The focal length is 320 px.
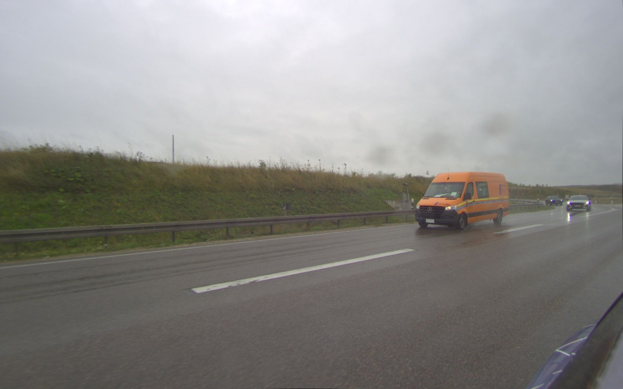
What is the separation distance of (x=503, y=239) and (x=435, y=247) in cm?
303

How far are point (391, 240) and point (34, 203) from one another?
12.4m

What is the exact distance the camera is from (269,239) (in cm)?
1058

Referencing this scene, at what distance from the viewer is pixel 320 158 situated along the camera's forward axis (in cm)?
2426

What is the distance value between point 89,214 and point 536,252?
1436 centimetres

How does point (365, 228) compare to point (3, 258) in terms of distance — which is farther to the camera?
point (365, 228)

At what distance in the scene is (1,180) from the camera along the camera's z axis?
38.4 feet

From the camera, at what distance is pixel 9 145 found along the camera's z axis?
44.1 feet

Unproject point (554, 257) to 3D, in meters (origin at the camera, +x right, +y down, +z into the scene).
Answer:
(5.68, 1.47, 7.41)

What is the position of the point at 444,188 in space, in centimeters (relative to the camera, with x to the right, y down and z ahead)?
(673, -9, 1578)

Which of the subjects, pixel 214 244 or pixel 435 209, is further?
pixel 435 209

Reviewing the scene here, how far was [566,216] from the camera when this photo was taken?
68.6 ft

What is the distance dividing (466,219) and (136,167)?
50.4ft

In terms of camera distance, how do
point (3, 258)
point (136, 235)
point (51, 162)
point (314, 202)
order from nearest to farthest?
1. point (3, 258)
2. point (136, 235)
3. point (51, 162)
4. point (314, 202)

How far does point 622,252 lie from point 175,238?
526 inches

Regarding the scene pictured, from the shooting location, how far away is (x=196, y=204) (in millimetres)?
14907

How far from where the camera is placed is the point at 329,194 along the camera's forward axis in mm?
21253

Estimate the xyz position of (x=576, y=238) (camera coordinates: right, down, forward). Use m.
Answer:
(8.96, 1.52, 10.73)

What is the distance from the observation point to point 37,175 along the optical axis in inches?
485

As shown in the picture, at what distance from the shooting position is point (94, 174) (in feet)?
44.4

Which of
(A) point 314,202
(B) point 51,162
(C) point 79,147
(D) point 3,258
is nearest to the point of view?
(D) point 3,258

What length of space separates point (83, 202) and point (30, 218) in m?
1.78

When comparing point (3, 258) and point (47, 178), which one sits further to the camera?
point (47, 178)
